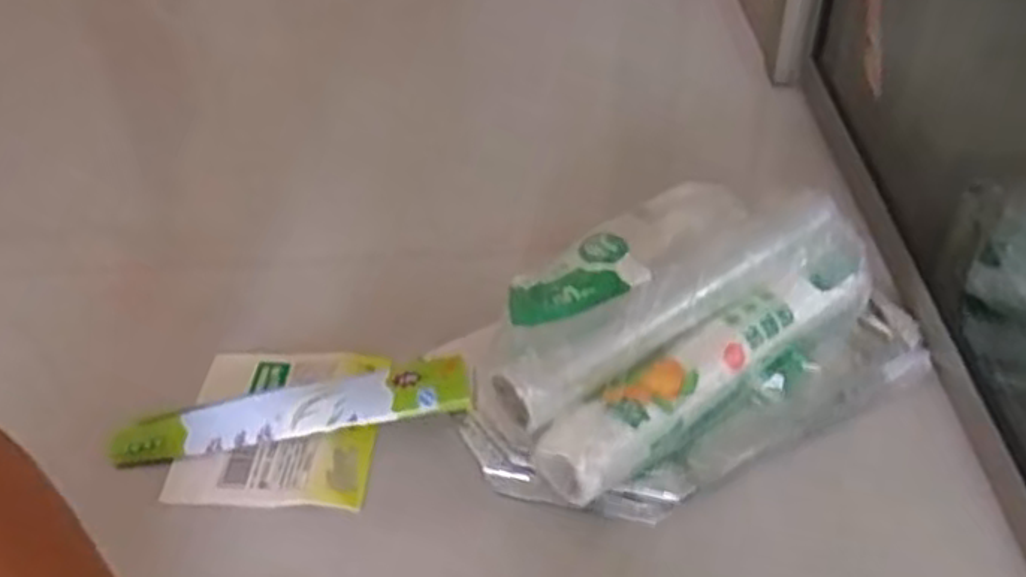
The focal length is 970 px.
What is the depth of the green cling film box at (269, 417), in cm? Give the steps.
Endpoints: (108, 444), (469, 381)
True size ~ 26.3 cm
Size in the image = sqrt((469 - 108)**2 + (444 - 381)**2) = 366 px
Distance = focal length * true size / size in the image = 970 * 26.3 / 366 = 69.7 cm
